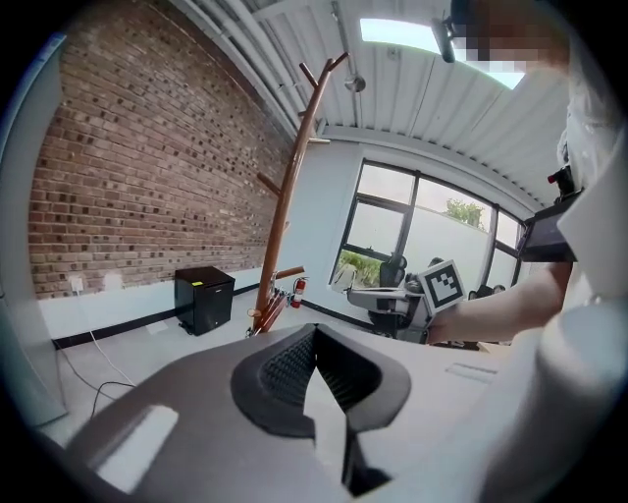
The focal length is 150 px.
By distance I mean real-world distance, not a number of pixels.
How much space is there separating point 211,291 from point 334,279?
5.186 ft

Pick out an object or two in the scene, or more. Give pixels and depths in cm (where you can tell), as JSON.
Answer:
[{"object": "hanger", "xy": [267, 312]}, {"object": "pole", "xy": [286, 195], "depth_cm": 34.9}]

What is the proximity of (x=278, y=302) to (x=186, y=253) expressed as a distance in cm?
127.3

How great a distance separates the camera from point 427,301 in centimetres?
17.5

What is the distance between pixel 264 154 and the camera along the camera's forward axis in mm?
1653

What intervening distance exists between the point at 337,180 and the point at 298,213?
768 millimetres

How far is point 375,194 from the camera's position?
2165 mm

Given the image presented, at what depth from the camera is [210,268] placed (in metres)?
1.320

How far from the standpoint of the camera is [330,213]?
6.912 feet

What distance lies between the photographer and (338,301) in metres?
2.078

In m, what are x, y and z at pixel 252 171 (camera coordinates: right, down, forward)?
(-0.731, -0.964, 1.586)

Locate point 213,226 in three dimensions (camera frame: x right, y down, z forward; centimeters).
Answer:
(-101.9, -25.3, 133.4)

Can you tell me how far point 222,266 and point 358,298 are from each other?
1769 mm

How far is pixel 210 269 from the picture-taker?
4.251ft

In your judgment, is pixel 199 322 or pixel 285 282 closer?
pixel 199 322

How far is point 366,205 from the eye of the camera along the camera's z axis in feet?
7.268

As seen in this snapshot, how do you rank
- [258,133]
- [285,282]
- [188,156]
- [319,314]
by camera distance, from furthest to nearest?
[285,282], [319,314], [258,133], [188,156]

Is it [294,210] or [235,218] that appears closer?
[235,218]
